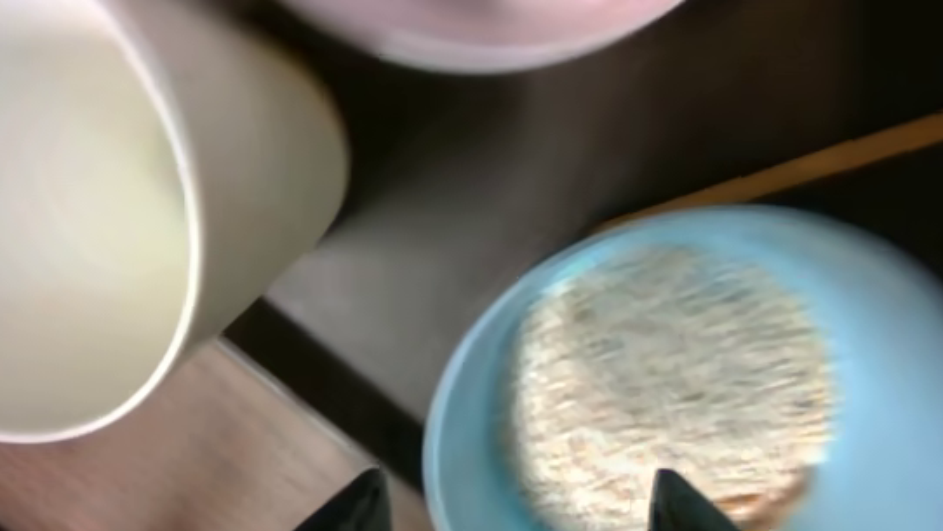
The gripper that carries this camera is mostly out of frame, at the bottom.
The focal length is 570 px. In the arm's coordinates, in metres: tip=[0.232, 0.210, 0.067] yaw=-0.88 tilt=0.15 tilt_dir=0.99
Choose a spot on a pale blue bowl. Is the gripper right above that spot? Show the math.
Pale blue bowl: pixel (910, 403)
Spot straight below the gripper: (525, 367)
Offset right in the picture ≈ 0.101 m
Offset up in the picture ≈ -0.003 m
Picture right, in the arm's axes = (cos(yaw), sin(yaw)) = (cos(-0.88), sin(-0.88)) = (0.637, -0.771)
Picture up, in the arm's axes = (-sin(yaw), cos(yaw)) = (0.771, 0.637)
Move = offset right * picture right + offset up * picture up = 0.101 * (0.637, -0.771) + (-0.003) * (0.771, 0.637) = (0.062, -0.080) m
Goal = tip + move = (0.232, 0.210) + (0.062, -0.080) = (0.294, 0.130) m
Length of the move = sqrt(0.062^2 + (-0.080)^2) = 0.101 m
Lined up (within 0.02 m)? 0.101 >= 0.02, so no
